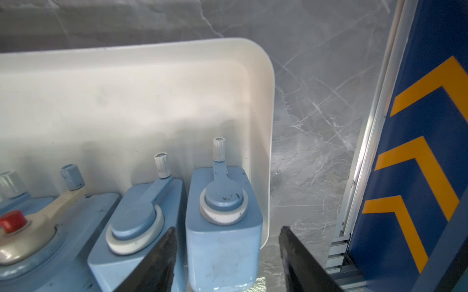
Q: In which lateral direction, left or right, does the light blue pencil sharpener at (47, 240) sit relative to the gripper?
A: left
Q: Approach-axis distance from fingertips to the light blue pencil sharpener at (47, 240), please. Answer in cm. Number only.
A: 0.6
